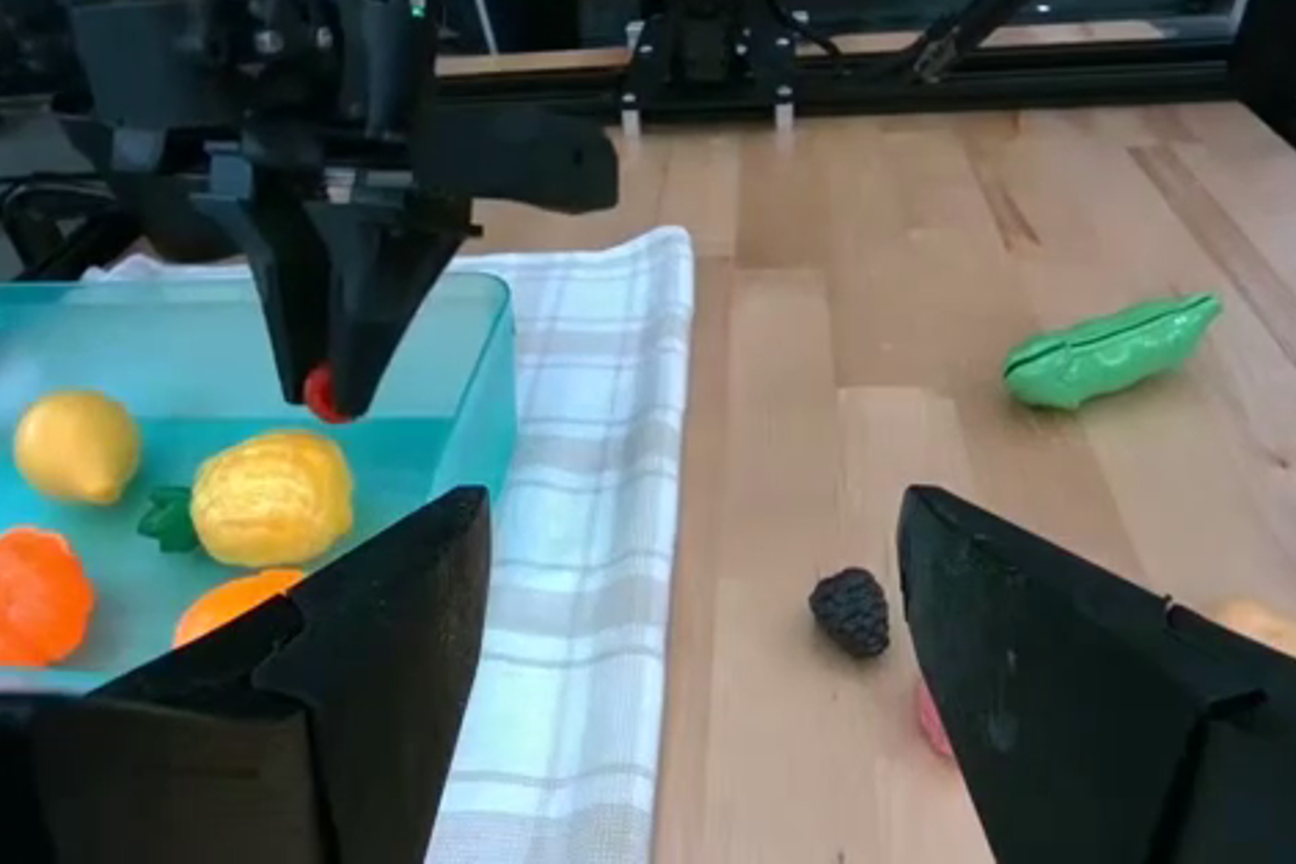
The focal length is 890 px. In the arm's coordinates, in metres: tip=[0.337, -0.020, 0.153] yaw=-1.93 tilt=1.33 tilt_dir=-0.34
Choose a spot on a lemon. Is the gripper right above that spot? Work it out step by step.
Lemon: at (78, 447)
Where the gripper would land: below the image
Error right in the image ≈ -0.226 m
Error up in the image ≈ 0.182 m
Image right, in the arm's axes = (cos(yaw), sin(yaw)) = (cos(-1.93), sin(-1.93)) = (-0.352, -0.936)
Image up, in the arm's axes = (-sin(yaw), cos(yaw)) = (0.936, -0.352)
Move = error right × image right + error up × image up = -0.226 × (-0.352, -0.936) + 0.182 × (0.936, -0.352) = (0.250, 0.147) m
Target = tip + move = (0.337, -0.020) + (0.250, 0.147) = (0.587, 0.127) m
Length of the move = √(0.250² + 0.147²) = 0.290 m
Lined up (within 0.02 m)? 0.290 ≥ 0.02, so no
